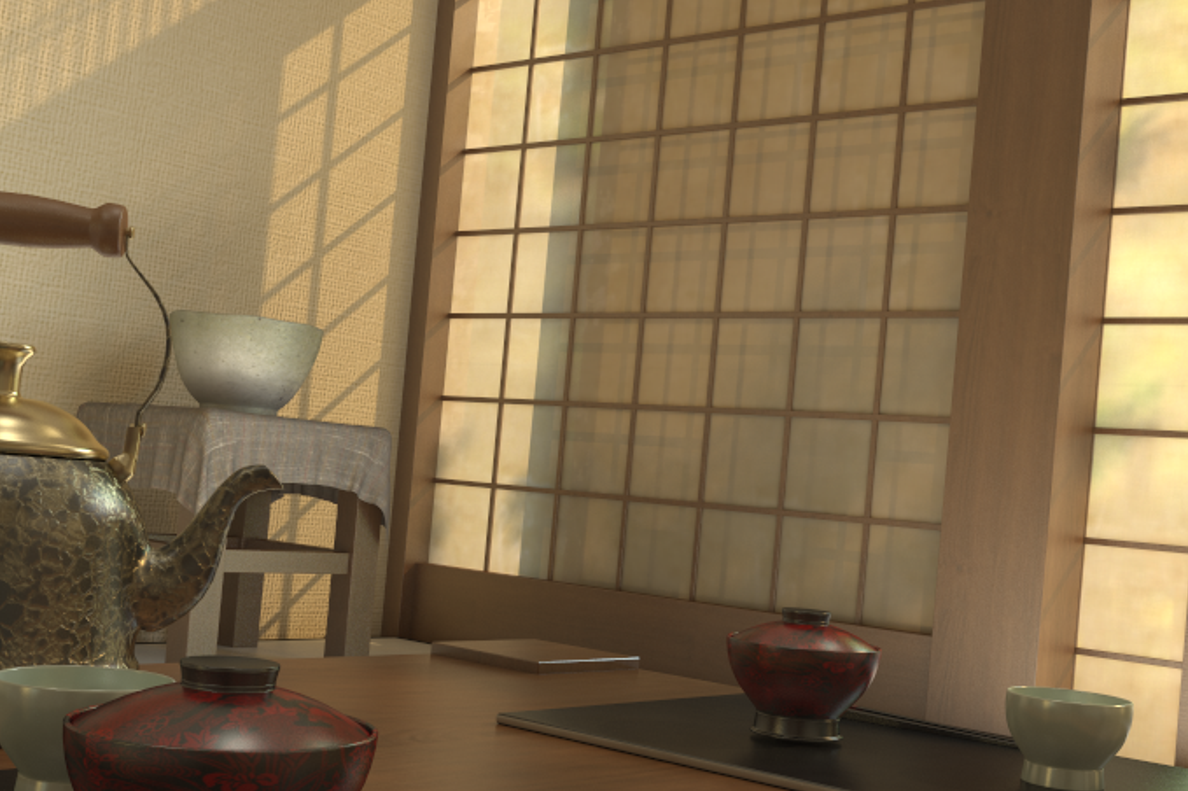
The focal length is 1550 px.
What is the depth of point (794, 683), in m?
0.962
